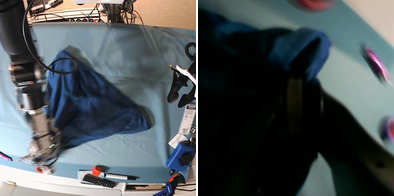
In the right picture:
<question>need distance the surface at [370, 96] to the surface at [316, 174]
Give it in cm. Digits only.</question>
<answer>18</answer>
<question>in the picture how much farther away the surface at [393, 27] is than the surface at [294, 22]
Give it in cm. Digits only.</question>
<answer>15</answer>
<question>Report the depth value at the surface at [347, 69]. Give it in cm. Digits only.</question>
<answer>29</answer>
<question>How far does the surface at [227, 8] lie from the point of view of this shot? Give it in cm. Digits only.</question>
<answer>18</answer>
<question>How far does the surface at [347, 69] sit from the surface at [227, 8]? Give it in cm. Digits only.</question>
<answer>19</answer>
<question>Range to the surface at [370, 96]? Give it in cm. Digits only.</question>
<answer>33</answer>
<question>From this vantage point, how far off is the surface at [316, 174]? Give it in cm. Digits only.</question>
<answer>26</answer>
